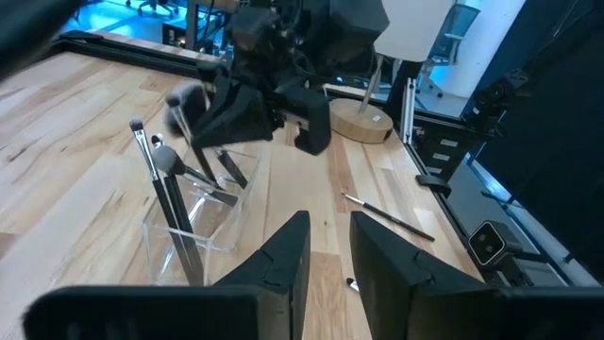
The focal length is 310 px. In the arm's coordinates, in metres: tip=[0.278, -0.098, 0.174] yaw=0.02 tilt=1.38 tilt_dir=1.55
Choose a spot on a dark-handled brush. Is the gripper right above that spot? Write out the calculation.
Dark-handled brush: pixel (137, 127)
Spot straight below the gripper: below the picture
Error right in the picture ≈ -0.135 m
Error up in the picture ≈ 0.138 m
Picture right, in the arm's axes = (cos(yaw), sin(yaw)) = (cos(0.02), sin(0.02)) = (1.000, 0.020)
Picture up, in the arm's axes = (-sin(yaw), cos(yaw)) = (-0.020, 1.000)
Move = error right · picture right + error up · picture up = -0.135 · (1.000, 0.020) + 0.138 · (-0.020, 1.000) = (-0.138, 0.135) m
New position = tip + move = (0.278, -0.098) + (-0.138, 0.135) = (0.140, 0.037) m
Length of the move = √((-0.138)² + 0.135²) = 0.193 m
Lined up (within 0.02 m)? 0.193 ≥ 0.02, so no
